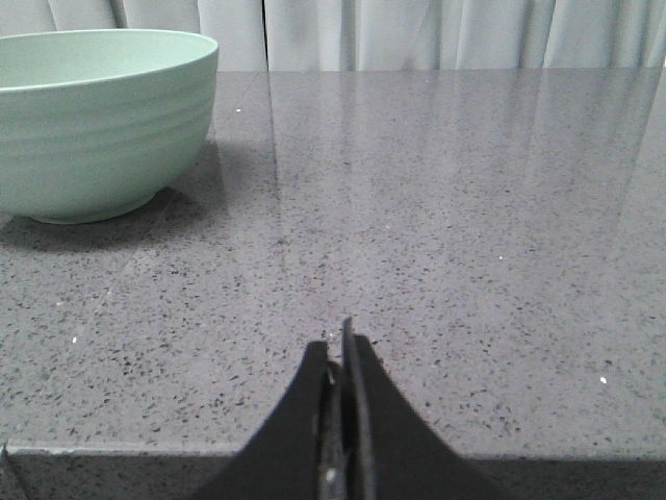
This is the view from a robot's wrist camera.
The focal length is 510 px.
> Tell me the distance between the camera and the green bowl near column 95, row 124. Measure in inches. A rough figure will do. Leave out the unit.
10
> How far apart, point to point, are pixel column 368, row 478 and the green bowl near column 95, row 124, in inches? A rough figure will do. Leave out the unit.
10
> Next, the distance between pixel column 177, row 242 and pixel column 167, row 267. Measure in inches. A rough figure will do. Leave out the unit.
1
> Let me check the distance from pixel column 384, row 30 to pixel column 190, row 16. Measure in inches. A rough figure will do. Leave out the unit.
11
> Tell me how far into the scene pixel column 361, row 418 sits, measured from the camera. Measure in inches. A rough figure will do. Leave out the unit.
3
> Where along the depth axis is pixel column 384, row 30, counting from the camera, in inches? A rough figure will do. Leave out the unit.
28
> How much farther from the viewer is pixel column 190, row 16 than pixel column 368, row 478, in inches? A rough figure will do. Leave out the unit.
26
